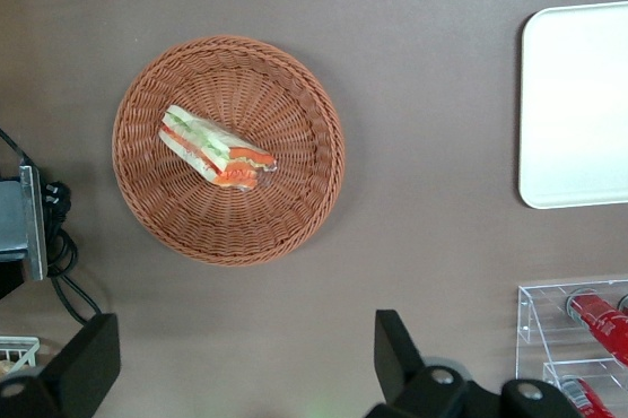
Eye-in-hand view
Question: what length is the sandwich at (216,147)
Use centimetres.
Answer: Best guess, 13.8 cm.

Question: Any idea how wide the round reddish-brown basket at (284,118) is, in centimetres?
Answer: Somewhere near 29.5 cm.

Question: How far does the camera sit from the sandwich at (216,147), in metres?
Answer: Around 0.509 m.

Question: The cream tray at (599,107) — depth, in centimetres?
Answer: 58.2 cm from the camera.

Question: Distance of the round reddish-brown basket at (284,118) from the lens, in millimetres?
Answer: 583 mm or so.

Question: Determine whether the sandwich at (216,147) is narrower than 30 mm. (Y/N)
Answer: N

